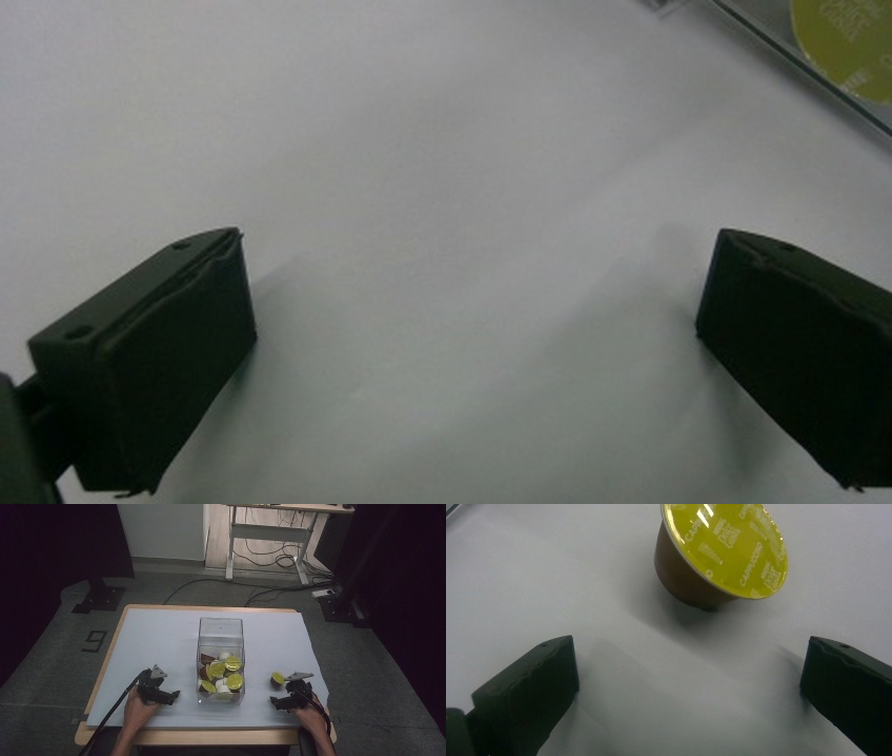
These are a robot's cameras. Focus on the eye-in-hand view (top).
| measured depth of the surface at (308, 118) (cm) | 12 |
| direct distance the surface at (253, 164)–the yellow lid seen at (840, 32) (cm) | 15 |
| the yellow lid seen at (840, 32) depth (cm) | 11 |
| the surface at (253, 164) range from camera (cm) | 12 |
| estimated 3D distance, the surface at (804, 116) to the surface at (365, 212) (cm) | 12 |
